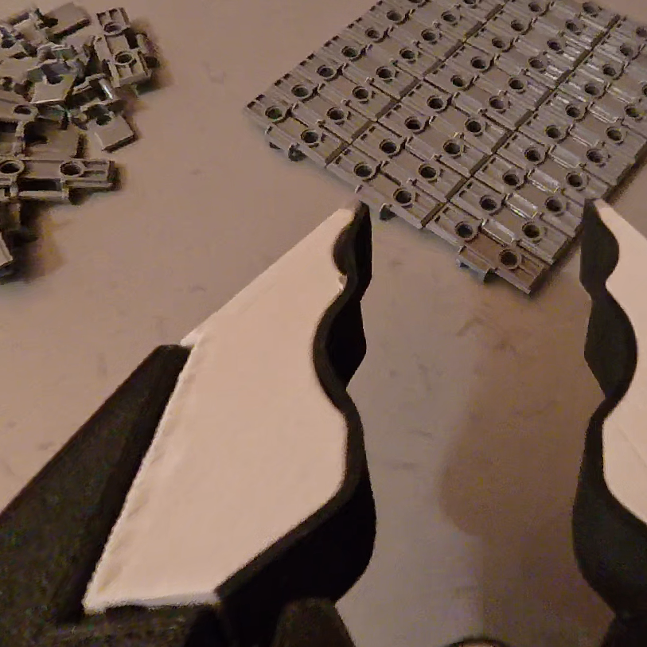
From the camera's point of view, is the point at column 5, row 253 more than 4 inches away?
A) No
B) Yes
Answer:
B
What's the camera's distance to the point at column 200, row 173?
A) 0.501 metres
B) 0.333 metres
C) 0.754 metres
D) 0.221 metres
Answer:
D
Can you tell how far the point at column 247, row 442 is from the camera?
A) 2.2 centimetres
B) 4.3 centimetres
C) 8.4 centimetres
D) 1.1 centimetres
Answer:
C
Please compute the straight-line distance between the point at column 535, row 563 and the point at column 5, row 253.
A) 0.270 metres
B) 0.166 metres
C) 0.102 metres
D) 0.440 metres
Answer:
B
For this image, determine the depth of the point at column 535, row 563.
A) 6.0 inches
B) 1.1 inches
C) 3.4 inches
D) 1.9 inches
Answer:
A
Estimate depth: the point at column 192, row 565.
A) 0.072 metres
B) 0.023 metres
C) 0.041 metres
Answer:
A
